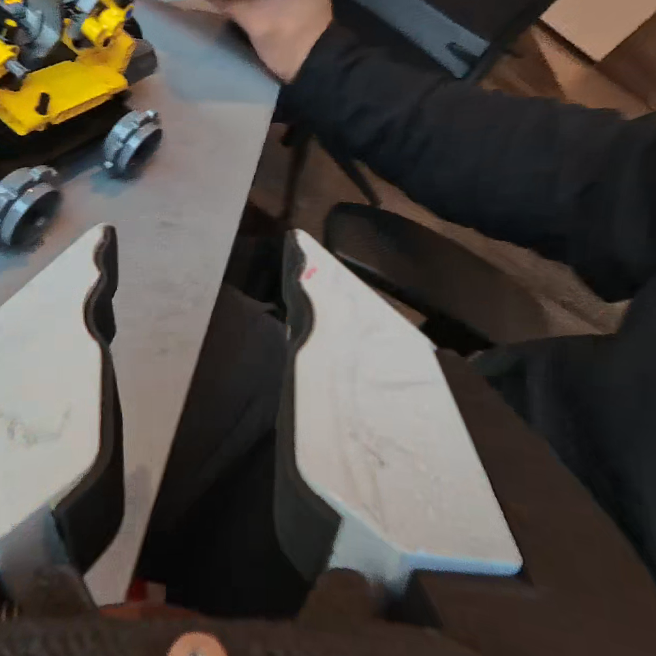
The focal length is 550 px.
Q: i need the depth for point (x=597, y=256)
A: 418 mm
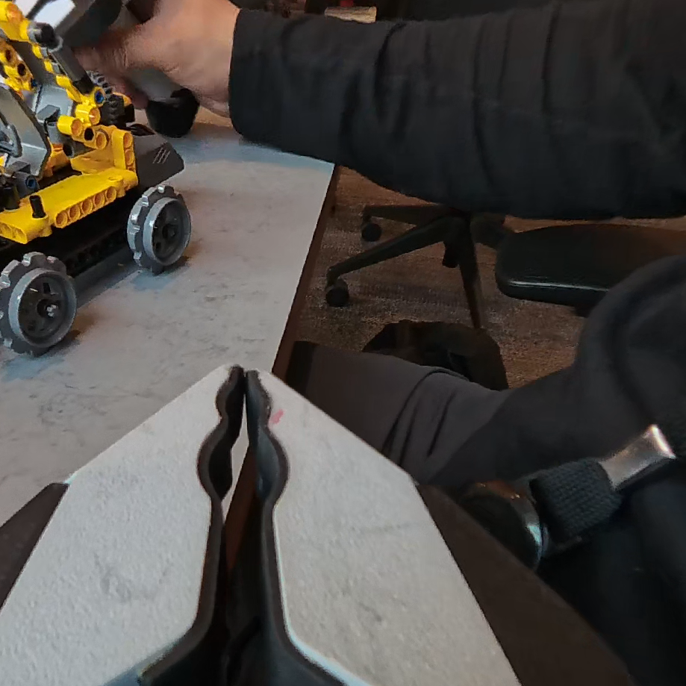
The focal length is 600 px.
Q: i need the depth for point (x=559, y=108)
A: 384 mm
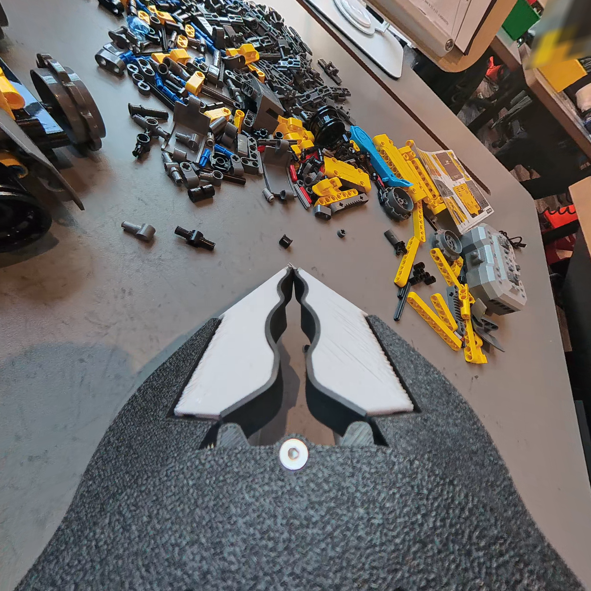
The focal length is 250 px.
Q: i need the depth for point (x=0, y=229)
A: 99 mm
